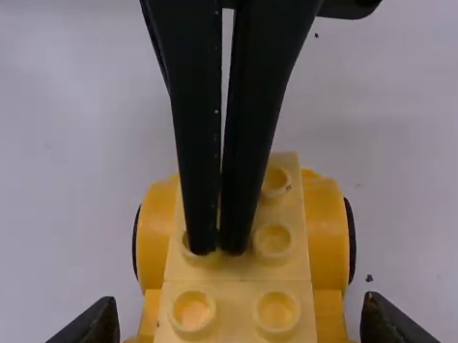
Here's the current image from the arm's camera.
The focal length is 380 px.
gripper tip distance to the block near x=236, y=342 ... 25 mm.
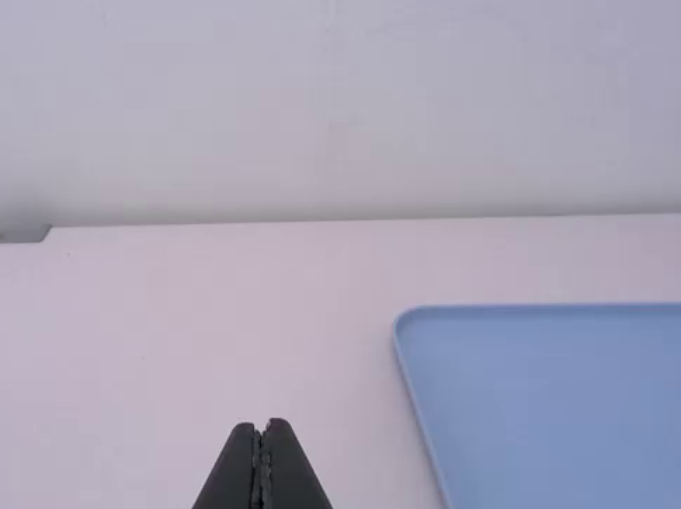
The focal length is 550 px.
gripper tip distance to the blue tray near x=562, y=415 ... 321 mm.
